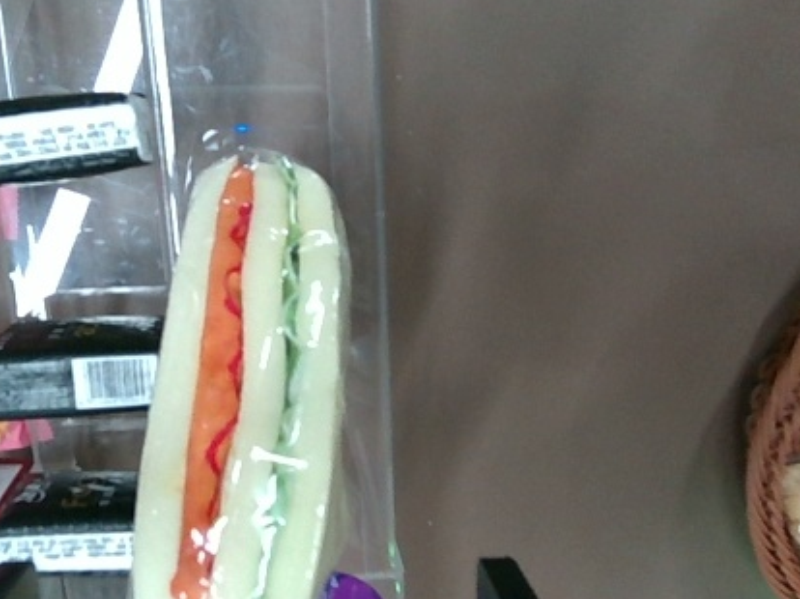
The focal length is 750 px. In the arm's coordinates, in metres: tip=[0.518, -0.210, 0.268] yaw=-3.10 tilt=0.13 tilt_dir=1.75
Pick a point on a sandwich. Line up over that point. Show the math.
Sandwich: pixel (240, 513)
Where the gripper would land: (272, 472)
Offset right in the picture ≈ -0.008 m
Offset up in the picture ≈ -0.008 m
Picture right, in the arm's axes = (cos(yaw), sin(yaw)) = (cos(-3.10), sin(-3.10)) = (-0.999, -0.042)
Picture up, in the arm's axes = (-sin(yaw), cos(yaw)) = (0.042, -0.999)
Move = offset right × picture right + offset up × picture up = -0.008 × (-0.999, -0.042) + (-0.008) × (0.042, -0.999) = (0.008, 0.008) m
Target = tip + move = (0.518, -0.210) + (0.008, 0.008) = (0.526, -0.202) m
Distance to move = √(0.008² + 0.008²) = 0.011 m
Already lined up (within 0.02 m)? 0.011 < 0.02, so yes
